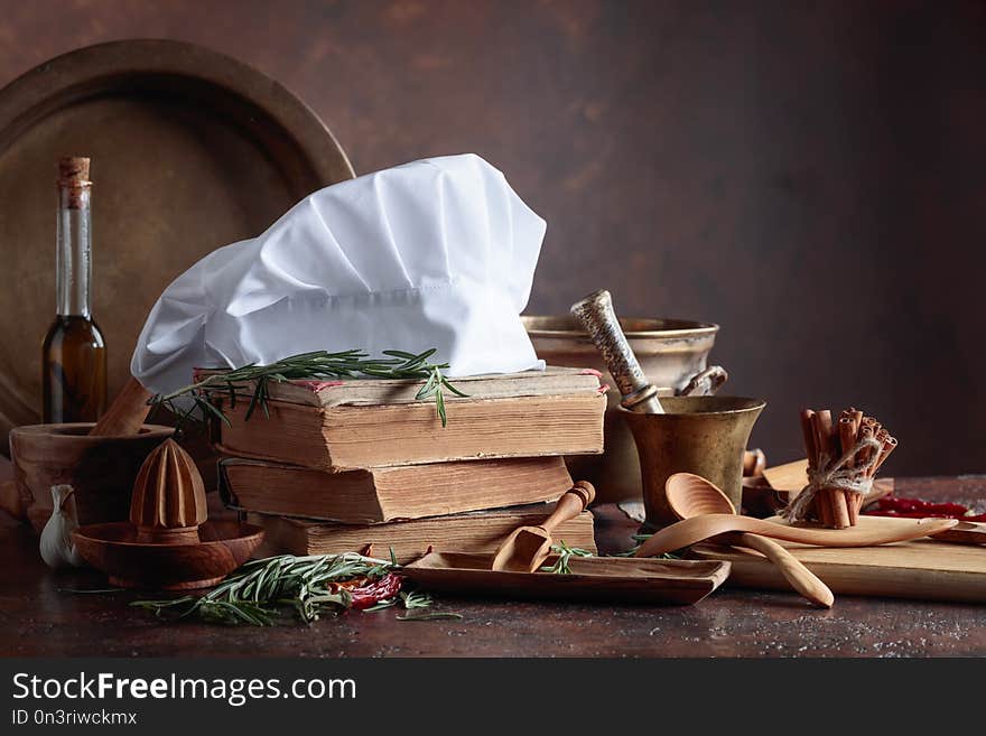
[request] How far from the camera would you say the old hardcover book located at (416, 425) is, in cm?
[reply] 123.6 centimeters
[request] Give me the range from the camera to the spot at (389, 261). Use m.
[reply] 1.310 meters
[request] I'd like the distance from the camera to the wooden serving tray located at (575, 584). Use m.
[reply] 1.186 meters
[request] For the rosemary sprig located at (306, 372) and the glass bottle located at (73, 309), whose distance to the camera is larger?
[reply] The glass bottle
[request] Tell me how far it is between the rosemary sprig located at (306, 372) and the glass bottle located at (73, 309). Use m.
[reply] 0.316 meters
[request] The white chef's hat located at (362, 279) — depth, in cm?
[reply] 131.1 centimeters
